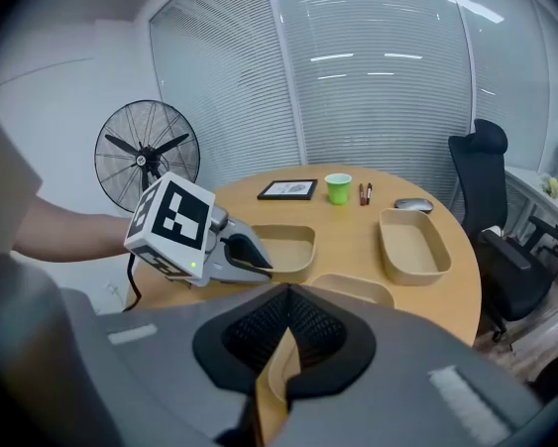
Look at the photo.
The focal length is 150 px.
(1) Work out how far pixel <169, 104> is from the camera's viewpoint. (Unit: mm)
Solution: It's 886 millimetres away.
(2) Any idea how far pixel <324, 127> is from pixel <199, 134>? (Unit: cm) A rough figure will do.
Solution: They're about 94 centimetres apart.
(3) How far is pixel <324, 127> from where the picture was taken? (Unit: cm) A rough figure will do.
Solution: Approximately 73 centimetres.
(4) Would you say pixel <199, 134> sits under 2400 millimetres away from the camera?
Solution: Yes.
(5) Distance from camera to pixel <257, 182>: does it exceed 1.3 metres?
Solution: No.
